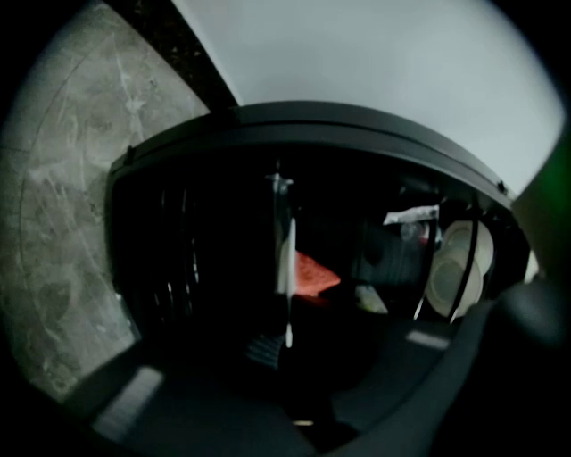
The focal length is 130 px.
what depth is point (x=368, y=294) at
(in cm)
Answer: 32.0 cm
